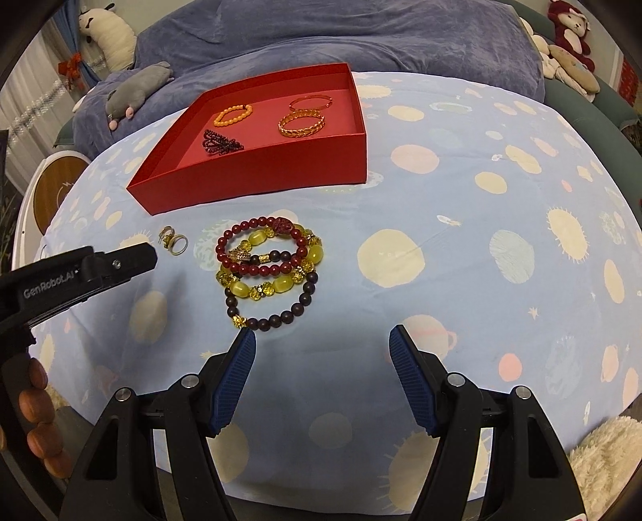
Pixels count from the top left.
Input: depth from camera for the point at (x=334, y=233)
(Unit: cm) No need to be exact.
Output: Around 18 centimetres.
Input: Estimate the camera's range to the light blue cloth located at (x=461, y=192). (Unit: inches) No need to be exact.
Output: Around 7 inches.
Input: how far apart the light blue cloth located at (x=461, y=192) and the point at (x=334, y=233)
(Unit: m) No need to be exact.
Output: Around 0.12 metres.
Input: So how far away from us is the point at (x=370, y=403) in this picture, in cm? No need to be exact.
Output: Around 12 centimetres.
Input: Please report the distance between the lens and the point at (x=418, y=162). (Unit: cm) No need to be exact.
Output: Around 21 centimetres.
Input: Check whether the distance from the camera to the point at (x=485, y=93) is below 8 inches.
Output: No.
